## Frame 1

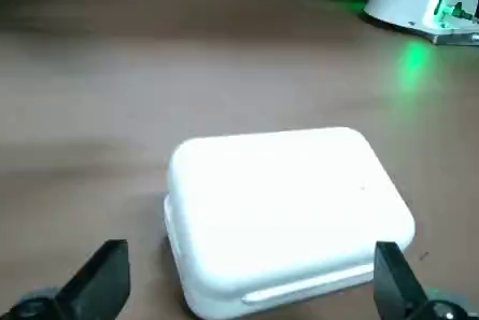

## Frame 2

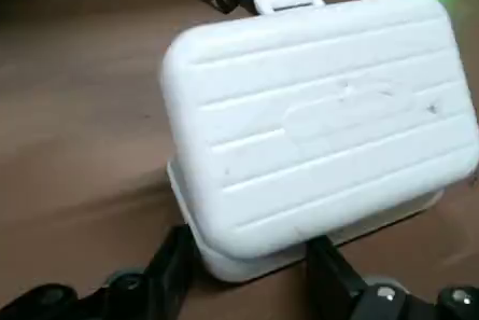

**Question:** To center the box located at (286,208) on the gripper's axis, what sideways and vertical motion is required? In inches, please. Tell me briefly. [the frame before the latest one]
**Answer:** That's 0.5 inches right and 0.2 inches up.

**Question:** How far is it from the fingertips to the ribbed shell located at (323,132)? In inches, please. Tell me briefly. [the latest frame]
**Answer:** Around 2.2 inches to the ribbed shell located at (323,132).

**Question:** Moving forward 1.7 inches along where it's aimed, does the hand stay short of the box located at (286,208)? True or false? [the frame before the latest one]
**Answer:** False.

